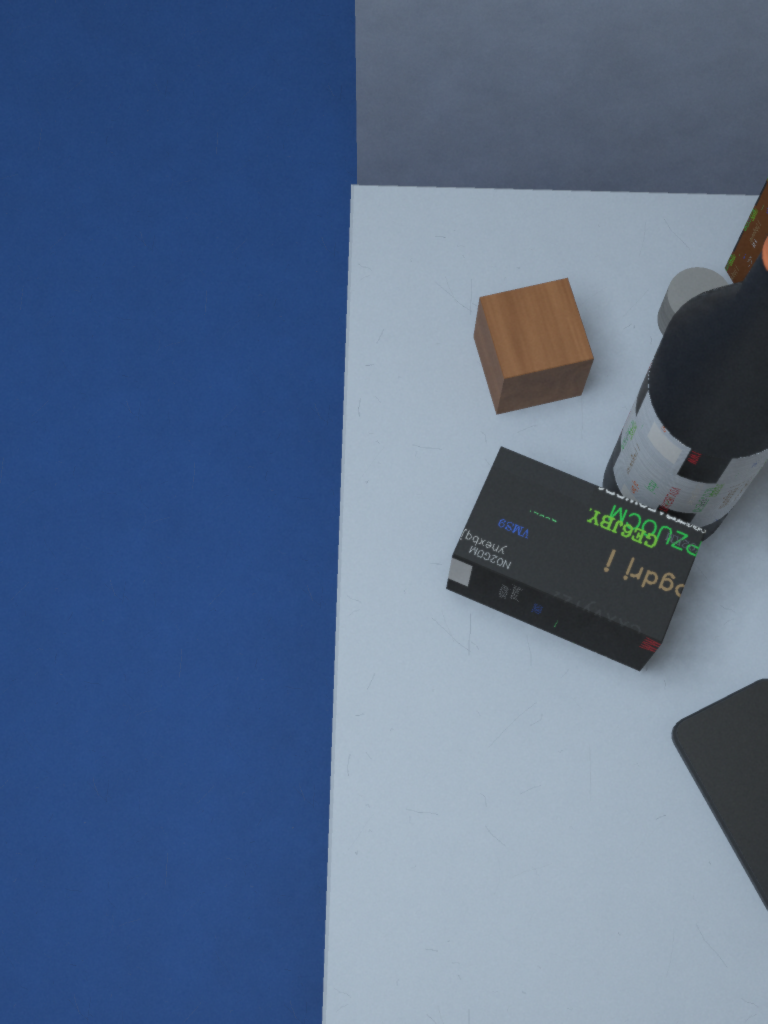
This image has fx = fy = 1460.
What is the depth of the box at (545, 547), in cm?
77.9
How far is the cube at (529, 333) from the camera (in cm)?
91.1
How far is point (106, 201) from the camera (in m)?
1.817
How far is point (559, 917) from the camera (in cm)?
79.3
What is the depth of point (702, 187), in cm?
159.1
